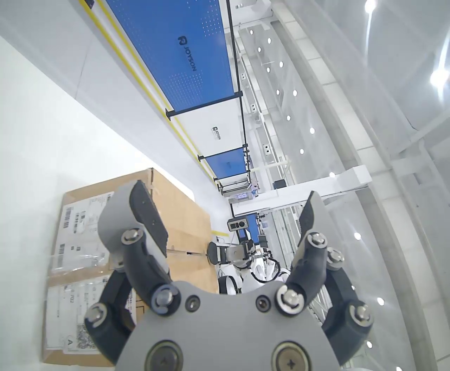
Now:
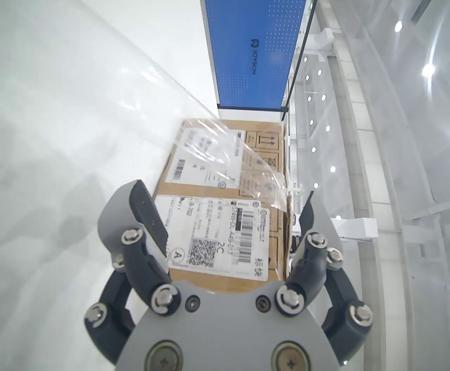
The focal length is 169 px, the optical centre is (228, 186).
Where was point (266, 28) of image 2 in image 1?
[188, 21]
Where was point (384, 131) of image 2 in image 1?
[347, 78]
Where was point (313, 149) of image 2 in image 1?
[288, 118]
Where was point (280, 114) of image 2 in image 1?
[236, 100]
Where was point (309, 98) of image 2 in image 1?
[268, 69]
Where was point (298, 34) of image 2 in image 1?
[221, 16]
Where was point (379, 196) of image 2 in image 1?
[361, 142]
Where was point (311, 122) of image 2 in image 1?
[277, 92]
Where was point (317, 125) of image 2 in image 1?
[284, 93]
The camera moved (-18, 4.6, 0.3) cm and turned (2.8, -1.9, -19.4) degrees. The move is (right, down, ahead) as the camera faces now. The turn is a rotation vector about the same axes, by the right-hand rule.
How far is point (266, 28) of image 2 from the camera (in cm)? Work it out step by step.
Same point in image 1: (188, 21)
Lens distortion: too large to triangulate
Estimated depth: about 160.7 cm
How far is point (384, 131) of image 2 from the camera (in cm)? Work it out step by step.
Same point in image 1: (347, 78)
Lens distortion: too large to triangulate
Estimated depth: about 658.6 cm
